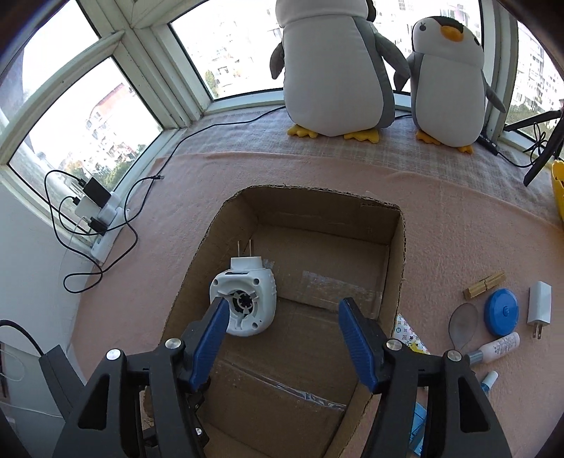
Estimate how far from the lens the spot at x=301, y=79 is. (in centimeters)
24 cm, roughly.

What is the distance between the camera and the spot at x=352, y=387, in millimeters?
Estimated at 152 mm.

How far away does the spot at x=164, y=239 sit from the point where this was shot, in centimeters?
About 31 cm from the camera.

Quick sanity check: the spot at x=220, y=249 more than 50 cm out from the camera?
No.

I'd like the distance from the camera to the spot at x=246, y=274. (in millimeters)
Depth: 176 mm.

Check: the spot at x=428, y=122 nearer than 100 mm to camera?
No.

